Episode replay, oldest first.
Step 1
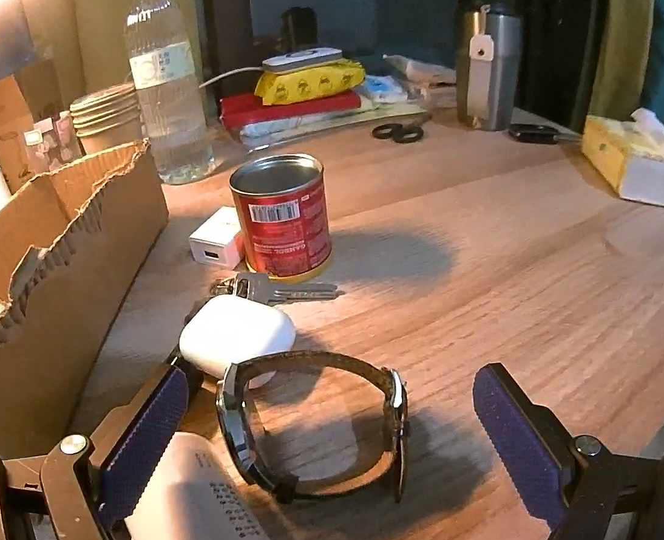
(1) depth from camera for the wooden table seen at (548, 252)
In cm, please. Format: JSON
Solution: {"value_cm": 22.8}
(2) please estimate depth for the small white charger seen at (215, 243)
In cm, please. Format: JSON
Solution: {"value_cm": 23.1}
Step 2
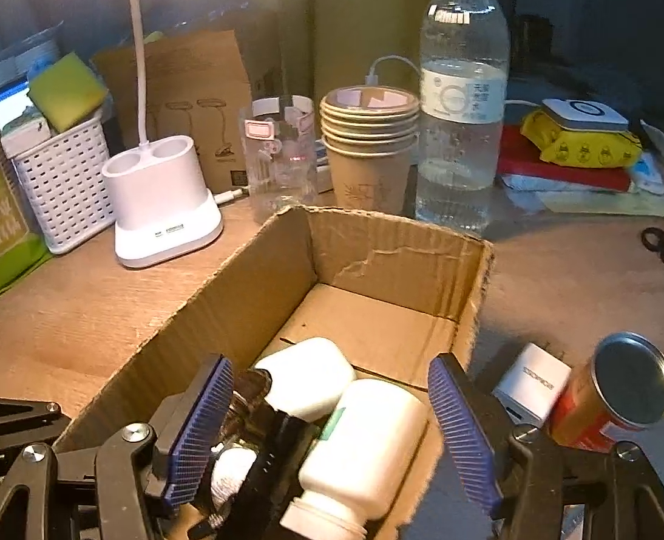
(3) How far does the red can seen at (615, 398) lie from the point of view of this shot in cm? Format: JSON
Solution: {"value_cm": 12.4}
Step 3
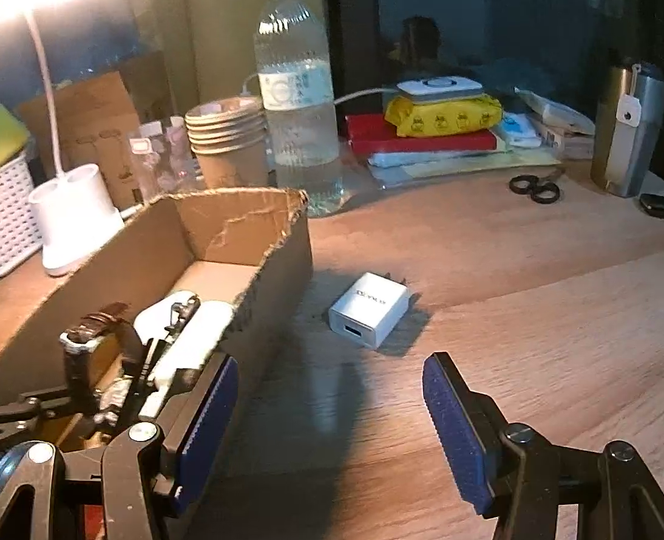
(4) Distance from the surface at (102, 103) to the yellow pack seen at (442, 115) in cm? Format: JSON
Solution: {"value_cm": 37.9}
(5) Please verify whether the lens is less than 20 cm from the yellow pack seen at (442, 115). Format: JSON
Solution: {"value": false}
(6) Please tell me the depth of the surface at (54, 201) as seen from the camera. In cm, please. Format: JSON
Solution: {"value_cm": 30.7}
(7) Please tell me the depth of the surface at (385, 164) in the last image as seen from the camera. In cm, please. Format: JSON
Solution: {"value_cm": 42.2}
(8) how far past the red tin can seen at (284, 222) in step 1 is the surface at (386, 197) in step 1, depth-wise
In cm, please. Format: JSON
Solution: {"value_cm": 10.0}
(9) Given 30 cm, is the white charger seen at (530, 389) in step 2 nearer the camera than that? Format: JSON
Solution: {"value": true}
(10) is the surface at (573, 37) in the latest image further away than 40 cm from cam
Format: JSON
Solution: {"value": true}
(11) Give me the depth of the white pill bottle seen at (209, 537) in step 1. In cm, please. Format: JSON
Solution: {"value_cm": 8.0}
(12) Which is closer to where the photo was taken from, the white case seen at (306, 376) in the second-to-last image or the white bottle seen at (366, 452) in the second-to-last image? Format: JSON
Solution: {"value": "white bottle"}
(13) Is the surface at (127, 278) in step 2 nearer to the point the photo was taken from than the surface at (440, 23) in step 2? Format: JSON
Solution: {"value": false}
